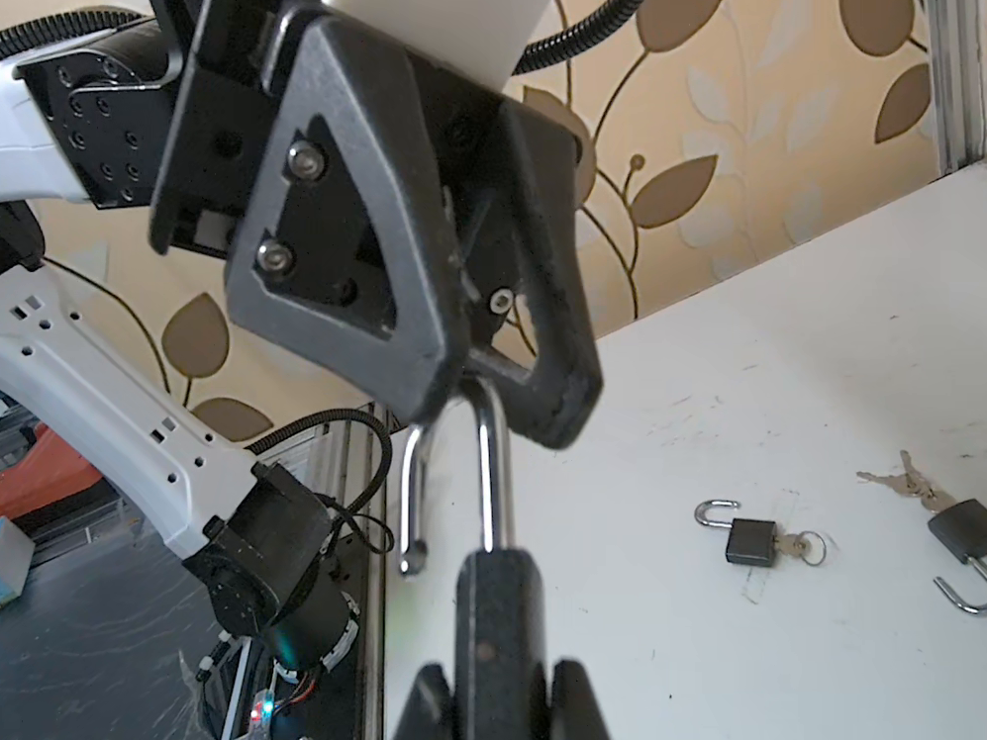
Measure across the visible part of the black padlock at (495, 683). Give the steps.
True span ≈ 1.2 cm
Opposite edges: (455, 685), (546, 682)
Span in the image = sqrt((546 - 455)^2 + (685 - 682)^2) = 91 px
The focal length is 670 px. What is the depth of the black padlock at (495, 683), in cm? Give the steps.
Distance = focal length * true span / span in the image = 670 * 1.2 / 91 = 8.8 cm
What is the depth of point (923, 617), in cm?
37.7
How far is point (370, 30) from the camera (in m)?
0.139
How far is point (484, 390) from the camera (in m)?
0.115
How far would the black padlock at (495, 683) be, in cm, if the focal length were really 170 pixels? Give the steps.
Distance = focal length * true span / span in the image = 170 * 1.2 / 91 = 2.2 cm
